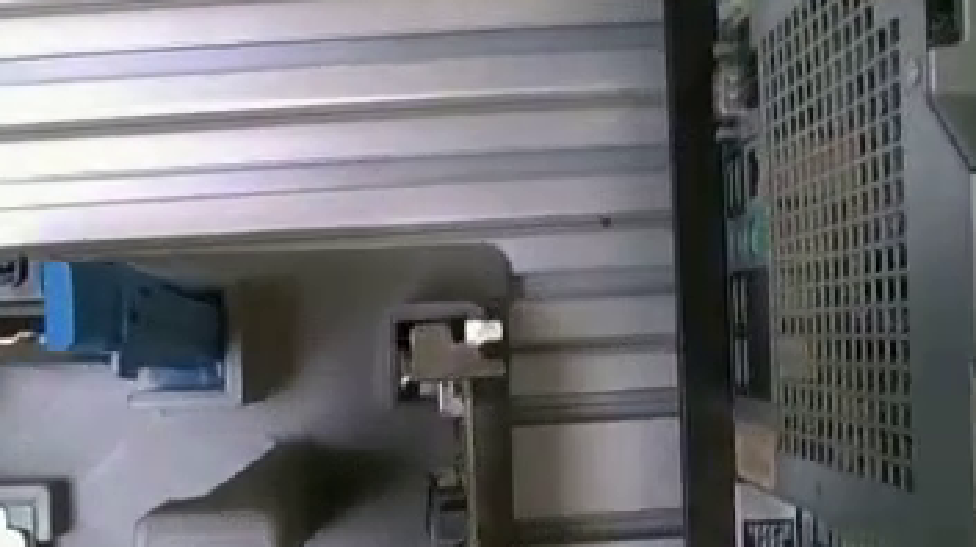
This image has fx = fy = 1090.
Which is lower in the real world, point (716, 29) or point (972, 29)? It's point (716, 29).
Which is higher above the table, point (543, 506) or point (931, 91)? Point (931, 91) is higher.
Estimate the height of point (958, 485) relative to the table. Its height is 0.159 meters.
